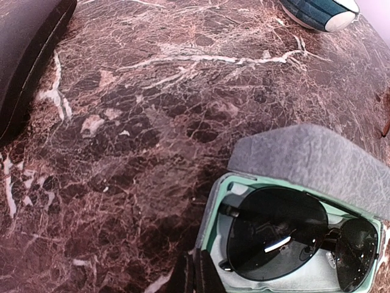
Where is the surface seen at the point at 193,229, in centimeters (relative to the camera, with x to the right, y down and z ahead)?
(0.2, 4.6, 11.2)

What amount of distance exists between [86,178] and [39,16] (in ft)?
0.393

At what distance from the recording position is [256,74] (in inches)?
6.20

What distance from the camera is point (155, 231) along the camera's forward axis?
0.108 m

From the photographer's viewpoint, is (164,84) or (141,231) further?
(164,84)

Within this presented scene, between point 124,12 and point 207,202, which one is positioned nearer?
point 207,202

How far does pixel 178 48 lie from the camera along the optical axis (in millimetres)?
151

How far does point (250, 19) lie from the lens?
18.5 centimetres

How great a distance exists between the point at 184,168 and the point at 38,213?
0.093m

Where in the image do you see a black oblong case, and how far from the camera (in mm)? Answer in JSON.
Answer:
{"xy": [24, 55], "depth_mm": 92}

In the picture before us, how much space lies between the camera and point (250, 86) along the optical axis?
5.99 inches

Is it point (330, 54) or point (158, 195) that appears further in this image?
point (330, 54)

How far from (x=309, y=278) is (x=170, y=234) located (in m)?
0.103

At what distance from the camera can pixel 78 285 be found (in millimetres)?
89

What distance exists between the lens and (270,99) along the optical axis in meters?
0.152

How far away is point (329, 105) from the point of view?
0.547ft

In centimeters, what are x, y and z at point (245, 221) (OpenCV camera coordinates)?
(2.9, 3.8, 10.1)

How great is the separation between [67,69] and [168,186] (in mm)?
112
